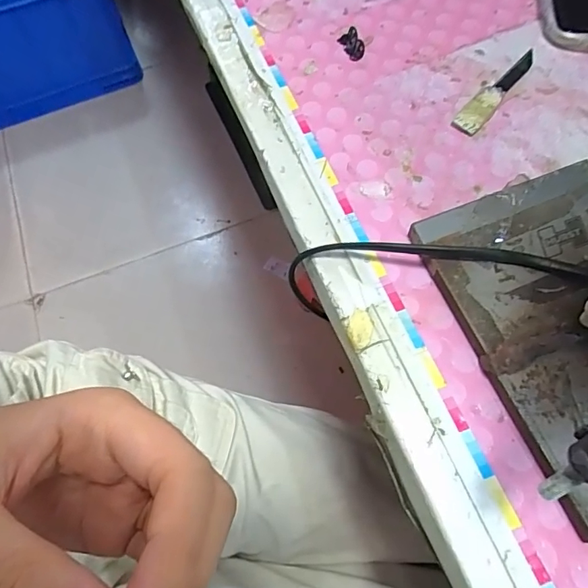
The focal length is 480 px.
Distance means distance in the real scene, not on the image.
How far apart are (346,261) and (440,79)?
142 millimetres

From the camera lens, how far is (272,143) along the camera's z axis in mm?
280

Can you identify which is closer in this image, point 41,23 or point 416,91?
point 416,91

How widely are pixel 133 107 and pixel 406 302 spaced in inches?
53.77

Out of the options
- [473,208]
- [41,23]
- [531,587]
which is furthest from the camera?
[41,23]

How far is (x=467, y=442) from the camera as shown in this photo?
20.5 centimetres

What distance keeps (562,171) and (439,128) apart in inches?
2.72

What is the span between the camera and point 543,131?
0.906 ft

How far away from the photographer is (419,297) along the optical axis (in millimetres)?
234

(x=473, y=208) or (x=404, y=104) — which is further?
(x=404, y=104)

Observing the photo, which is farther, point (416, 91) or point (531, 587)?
point (416, 91)

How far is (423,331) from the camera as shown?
22.7cm

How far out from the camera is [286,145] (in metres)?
0.278

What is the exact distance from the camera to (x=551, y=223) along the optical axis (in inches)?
9.31

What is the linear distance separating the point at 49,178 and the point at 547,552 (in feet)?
4.369

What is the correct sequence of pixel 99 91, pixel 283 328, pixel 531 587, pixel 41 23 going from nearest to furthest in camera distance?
pixel 531 587, pixel 283 328, pixel 41 23, pixel 99 91

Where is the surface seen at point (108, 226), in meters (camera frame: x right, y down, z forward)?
(-0.452, -0.165, 1.179)

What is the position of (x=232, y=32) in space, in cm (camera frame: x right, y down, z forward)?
(-4.1, -17.5, 32.4)

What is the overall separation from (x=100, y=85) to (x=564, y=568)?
148.1 centimetres

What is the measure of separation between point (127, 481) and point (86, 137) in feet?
4.438

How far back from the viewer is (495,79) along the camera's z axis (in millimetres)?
293

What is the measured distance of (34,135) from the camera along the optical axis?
1.295 meters

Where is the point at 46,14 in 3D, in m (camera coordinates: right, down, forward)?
(-0.590, -0.667, 1.153)
